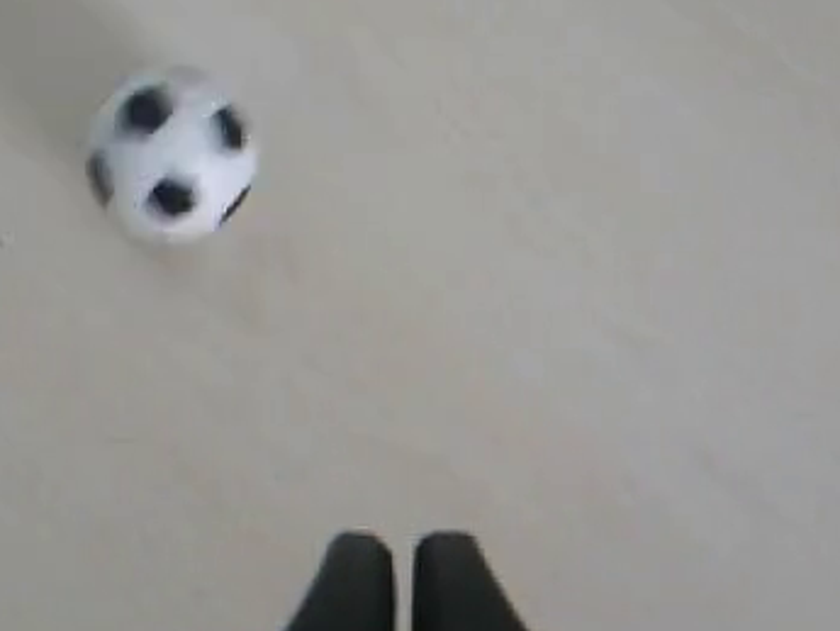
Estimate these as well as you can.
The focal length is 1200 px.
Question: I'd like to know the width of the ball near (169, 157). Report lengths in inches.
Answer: It measures about 1.5 inches.

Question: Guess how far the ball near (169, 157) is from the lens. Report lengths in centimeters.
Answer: I'd say 26.1 centimeters.

